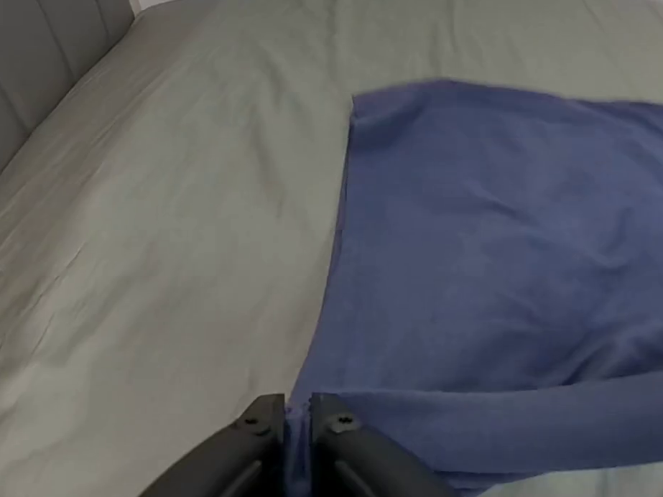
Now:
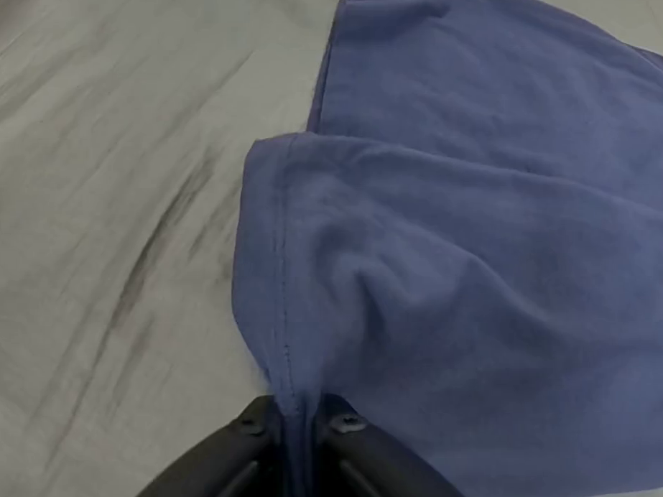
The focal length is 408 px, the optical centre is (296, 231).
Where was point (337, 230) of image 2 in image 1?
hidden
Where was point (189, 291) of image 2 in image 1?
hidden
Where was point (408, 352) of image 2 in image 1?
out of view
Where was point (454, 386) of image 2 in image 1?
out of view
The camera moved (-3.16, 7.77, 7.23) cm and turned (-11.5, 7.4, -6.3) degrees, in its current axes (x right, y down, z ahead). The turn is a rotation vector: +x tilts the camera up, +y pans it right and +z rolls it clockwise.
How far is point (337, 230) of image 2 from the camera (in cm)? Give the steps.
Same point in image 1: hidden, so can't triangulate
Depth by eye ≈ 16.1 cm
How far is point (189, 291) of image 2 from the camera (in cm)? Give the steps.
Same point in image 1: hidden, so can't triangulate
Depth by eye ≈ 15.6 cm
